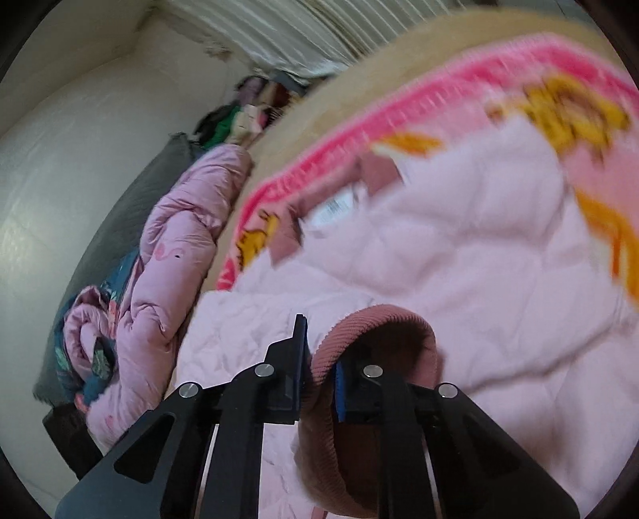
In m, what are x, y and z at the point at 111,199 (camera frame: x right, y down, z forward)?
(-1.494, -0.458, 1.268)

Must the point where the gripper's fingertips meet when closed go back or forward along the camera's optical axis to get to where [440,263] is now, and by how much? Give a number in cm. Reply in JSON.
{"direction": "forward", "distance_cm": 4.3}

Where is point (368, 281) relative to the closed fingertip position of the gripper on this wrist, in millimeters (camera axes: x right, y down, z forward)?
(43, -20, 78)

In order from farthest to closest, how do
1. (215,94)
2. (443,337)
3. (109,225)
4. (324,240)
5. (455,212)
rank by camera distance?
(215,94) > (109,225) > (324,240) > (455,212) > (443,337)

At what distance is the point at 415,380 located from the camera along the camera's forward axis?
0.114 metres

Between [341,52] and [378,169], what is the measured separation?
89.53 inches

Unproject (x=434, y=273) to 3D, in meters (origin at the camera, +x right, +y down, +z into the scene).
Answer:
(0.090, 0.008, 0.174)

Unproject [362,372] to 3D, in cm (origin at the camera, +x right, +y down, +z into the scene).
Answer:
(1.6, 3.9, 7.9)

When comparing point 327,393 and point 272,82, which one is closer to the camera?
point 327,393

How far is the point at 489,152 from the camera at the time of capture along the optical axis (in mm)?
149

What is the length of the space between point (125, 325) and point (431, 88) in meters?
1.051

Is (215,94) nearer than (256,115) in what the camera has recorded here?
No

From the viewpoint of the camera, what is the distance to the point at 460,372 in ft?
0.418

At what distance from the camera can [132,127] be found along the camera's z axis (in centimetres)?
148.6

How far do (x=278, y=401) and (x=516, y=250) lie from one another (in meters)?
0.177

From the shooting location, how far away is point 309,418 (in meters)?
0.088

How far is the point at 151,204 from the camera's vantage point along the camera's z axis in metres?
1.318

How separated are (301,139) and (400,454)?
91.7 cm

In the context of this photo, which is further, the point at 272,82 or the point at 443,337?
the point at 272,82

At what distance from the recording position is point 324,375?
0.086 m

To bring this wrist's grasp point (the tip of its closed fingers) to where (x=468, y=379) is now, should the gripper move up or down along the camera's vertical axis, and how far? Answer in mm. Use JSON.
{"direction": "down", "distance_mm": 38}

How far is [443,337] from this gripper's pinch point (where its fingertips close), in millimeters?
87

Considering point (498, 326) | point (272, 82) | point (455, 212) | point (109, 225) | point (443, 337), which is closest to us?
point (498, 326)

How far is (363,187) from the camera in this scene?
339 millimetres

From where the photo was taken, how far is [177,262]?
69.6 cm

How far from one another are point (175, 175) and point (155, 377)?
57.20 inches

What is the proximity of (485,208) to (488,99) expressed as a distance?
28.6 cm
